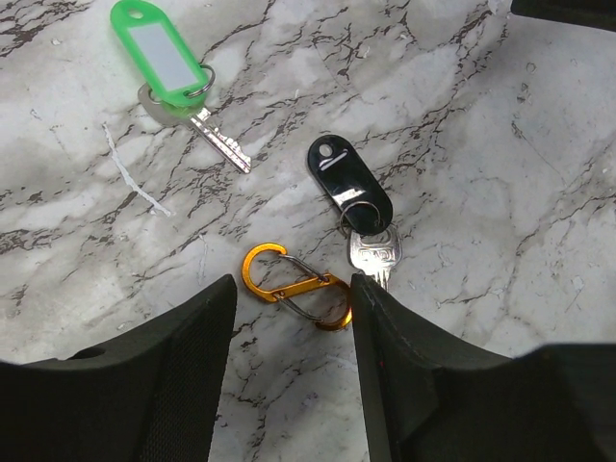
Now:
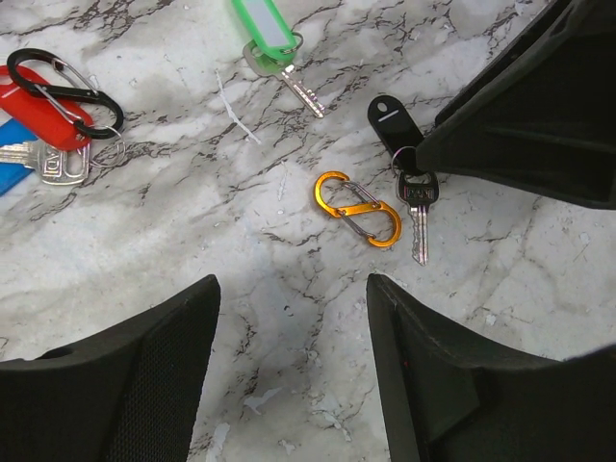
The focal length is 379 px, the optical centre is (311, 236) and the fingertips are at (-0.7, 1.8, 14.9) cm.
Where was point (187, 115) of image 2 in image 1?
[69, 188]
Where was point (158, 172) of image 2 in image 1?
[36, 269]
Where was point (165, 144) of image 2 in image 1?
[42, 231]
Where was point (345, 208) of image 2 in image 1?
[283, 289]
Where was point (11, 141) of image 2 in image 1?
out of view
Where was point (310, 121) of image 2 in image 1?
[233, 179]
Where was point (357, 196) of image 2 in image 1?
[298, 268]
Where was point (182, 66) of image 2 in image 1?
[57, 124]
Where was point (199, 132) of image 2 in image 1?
[88, 209]
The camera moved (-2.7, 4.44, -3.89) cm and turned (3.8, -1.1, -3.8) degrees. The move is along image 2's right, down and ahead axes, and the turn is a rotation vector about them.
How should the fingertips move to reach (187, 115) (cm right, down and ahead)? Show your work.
Same point in image 1: (69, 188)
Lens distortion: small
With the camera's turn undone = (69, 188) rotated by (-3.8, 1.1, 3.8) degrees = (84, 198)
Parallax in x = 84 - 187 = -103 px
Pixels from centre = 84 - 311 = -227 px
Depth = (focal length * move right - pixels from centre * move ahead) / parallax = (379 * (-2.7) - (-227) * (-3.89)) / (-103) = (-1023.3 - 883.03) / (-103) = -1906.33 / (-103) = 18.5 cm
Right of the camera = (x - centre x) * depth / focal length = (187 - 311) * 18.5 / 379 = -6.1 cm
Down from the camera = (y - centre y) * depth / focal length = (115 - 236) * 18.5 / 379 = -5.9 cm
Offset = (right, down, depth) - fingertips = (-6.1, -5.9, 18.5) - (-0.7, 1.8, 14.9) = (-5.4, -7.7, 3.6) cm
Between the fingers? no
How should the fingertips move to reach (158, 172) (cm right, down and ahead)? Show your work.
Same point in image 1: (36, 269)
Lens distortion: small
With the camera's turn undone = (36, 269) rotated by (-3.8, 1.1, 3.8) degrees = (43, 276)
Parallax in x = 43 - 158 = -115 px
Pixels from centre = 43 - 311 = -268 px
Depth = (focal length * move right - pixels from centre * move ahead) / parallax = (379 * (-2.7) - (-268) * (-3.89)) / (-115) = (-1023.3 - 1042.52) / (-115) = -2065.82 / (-115) = 18.0 cm
Right of the camera = (x - centre x) * depth / focal length = (158 - 311) * 18.0 / 379 = -7.3 cm
Down from the camera = (y - centre y) * depth / focal length = (172 - 236) * 18.0 / 379 = -3.0 cm
Offset = (right, down, depth) - fingertips = (-7.3, -3.0, 18.0) - (-0.7, 1.8, 14.9) = (-6.6, -4.8, 3.1) cm
Between the fingers? no
